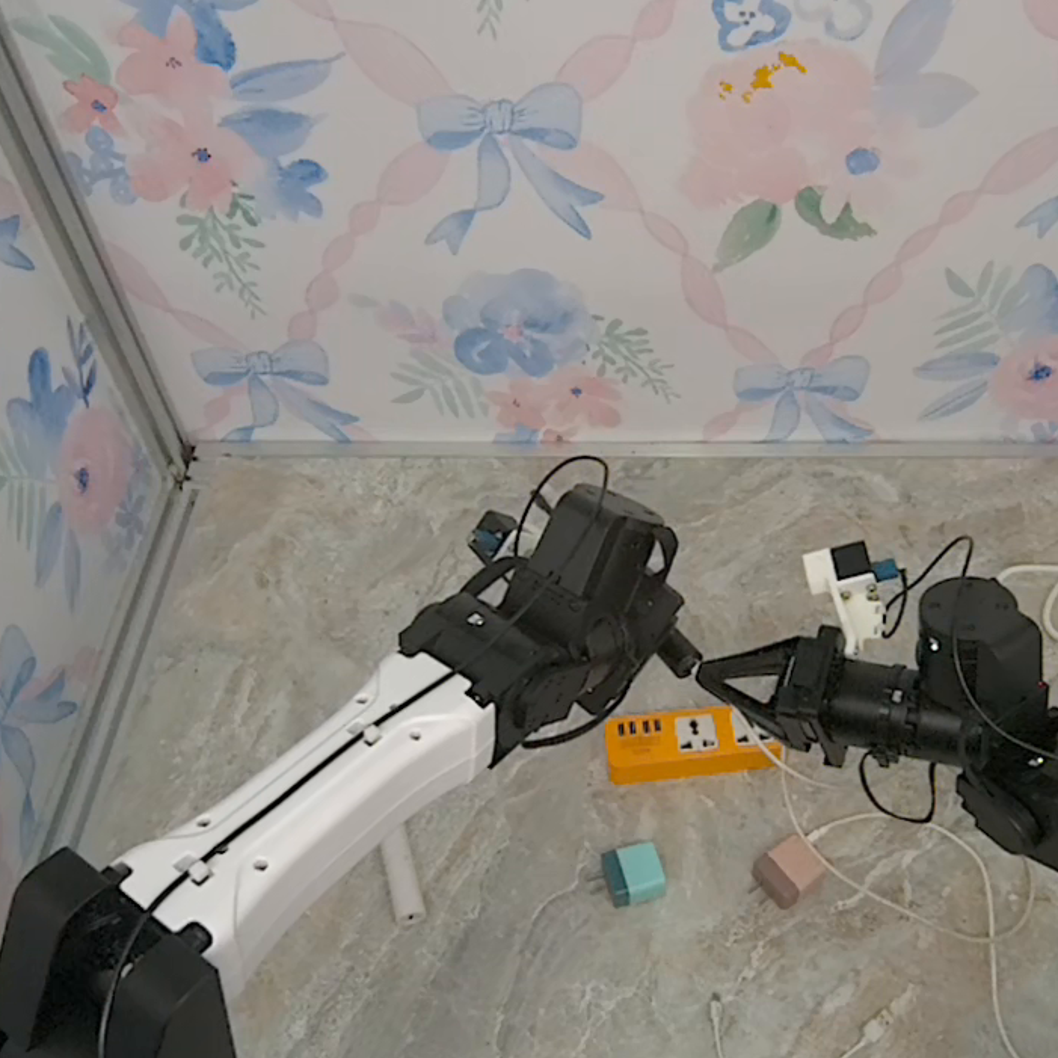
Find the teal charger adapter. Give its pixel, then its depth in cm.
(634, 873), 90.4 cm
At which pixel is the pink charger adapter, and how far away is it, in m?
(784, 874), 0.906 m
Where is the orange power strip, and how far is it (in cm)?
(696, 744), 97.3 cm
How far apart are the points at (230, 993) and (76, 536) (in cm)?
76.9
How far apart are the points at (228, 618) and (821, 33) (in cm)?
75.3
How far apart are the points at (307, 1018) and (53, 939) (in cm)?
47.1
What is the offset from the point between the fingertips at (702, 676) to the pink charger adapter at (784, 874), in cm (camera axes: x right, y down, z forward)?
7.1, 17.0, 11.5
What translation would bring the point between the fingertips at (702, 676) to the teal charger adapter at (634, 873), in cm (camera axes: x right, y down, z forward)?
-4.9, 16.8, 11.3
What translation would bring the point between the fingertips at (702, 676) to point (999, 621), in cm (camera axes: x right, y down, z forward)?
16.3, -4.6, -14.5
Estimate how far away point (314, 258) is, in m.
1.08
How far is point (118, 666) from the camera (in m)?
1.10
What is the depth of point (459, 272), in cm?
109.3
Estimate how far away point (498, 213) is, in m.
1.05
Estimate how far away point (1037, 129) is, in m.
0.98
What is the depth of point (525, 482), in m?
1.21
